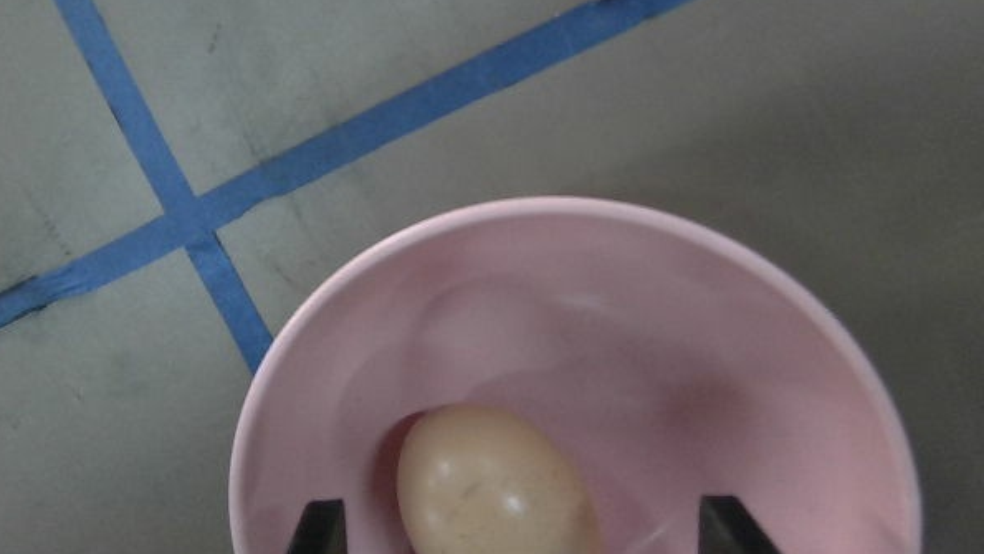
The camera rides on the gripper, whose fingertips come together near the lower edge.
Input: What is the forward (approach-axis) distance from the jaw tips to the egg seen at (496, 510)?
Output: 1.0 cm
